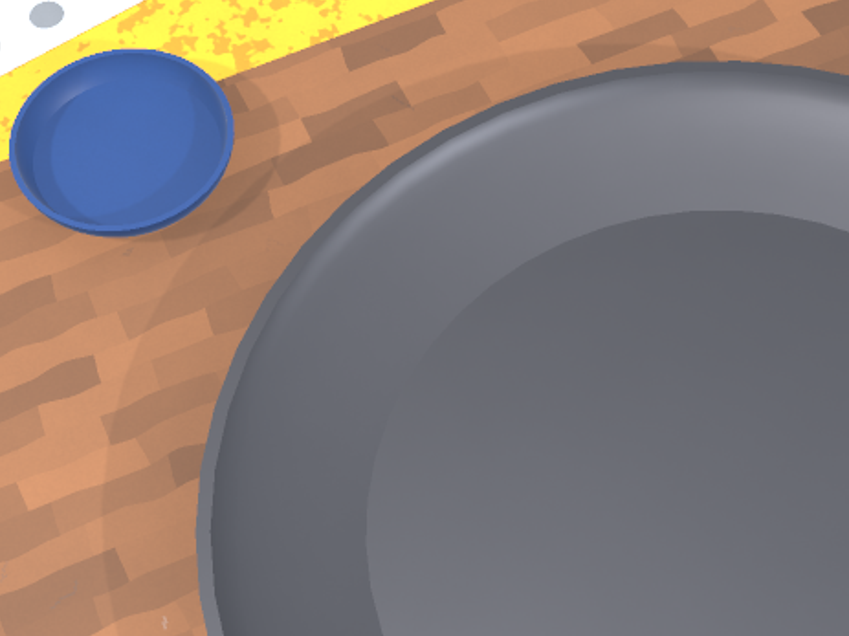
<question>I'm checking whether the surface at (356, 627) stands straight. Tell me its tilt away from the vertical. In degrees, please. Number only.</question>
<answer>76</answer>
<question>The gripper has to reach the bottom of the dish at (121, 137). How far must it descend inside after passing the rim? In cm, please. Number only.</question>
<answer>0.7</answer>
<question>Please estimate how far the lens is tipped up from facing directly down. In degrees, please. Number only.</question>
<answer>31</answer>
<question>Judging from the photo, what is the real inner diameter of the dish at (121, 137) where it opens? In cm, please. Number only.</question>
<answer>5.0</answer>
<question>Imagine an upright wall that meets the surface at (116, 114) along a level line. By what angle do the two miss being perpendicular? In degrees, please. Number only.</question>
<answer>0</answer>
